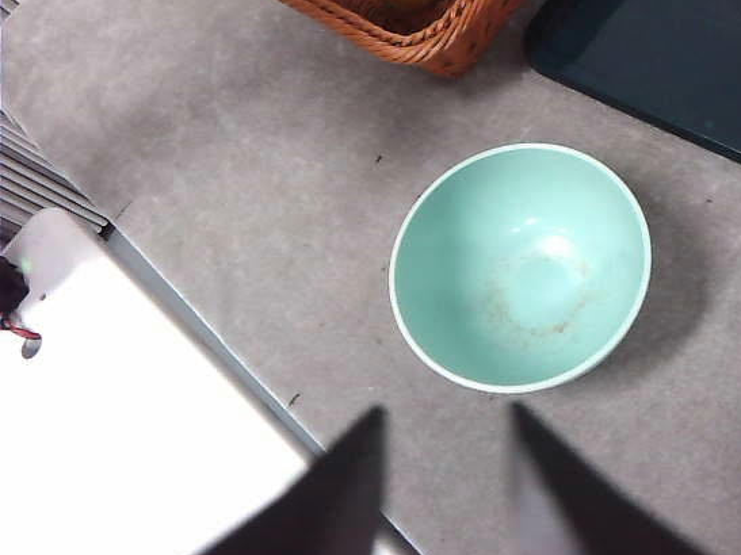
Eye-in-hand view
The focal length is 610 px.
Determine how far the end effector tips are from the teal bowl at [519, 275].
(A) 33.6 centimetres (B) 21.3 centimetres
B
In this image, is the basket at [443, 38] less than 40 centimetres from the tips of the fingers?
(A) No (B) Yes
B
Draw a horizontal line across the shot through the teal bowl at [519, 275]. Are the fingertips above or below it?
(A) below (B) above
A
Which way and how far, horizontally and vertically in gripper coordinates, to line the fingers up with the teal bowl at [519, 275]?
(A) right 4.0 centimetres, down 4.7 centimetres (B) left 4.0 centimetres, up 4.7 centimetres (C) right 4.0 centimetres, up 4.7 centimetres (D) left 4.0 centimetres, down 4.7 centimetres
A
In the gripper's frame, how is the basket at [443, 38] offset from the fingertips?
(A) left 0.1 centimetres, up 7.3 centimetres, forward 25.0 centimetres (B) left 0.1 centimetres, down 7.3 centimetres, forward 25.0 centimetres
A
